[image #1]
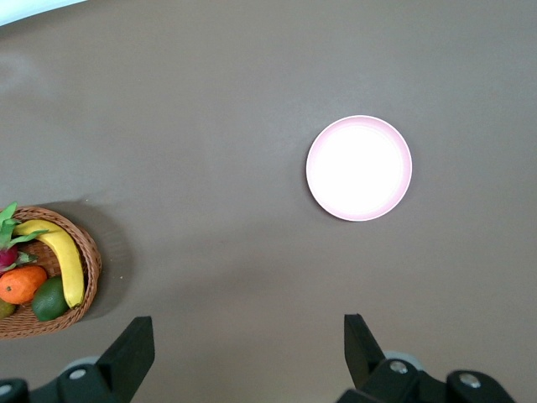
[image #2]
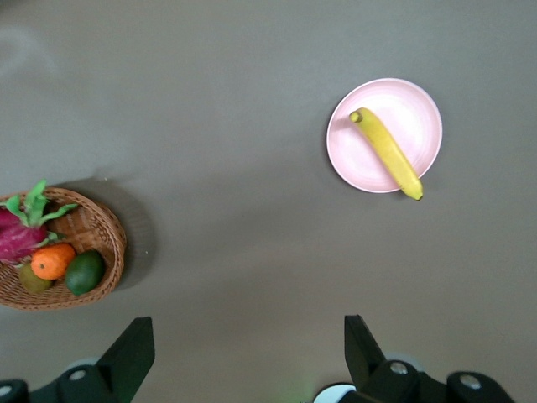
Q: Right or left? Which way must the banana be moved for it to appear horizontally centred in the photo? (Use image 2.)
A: Left
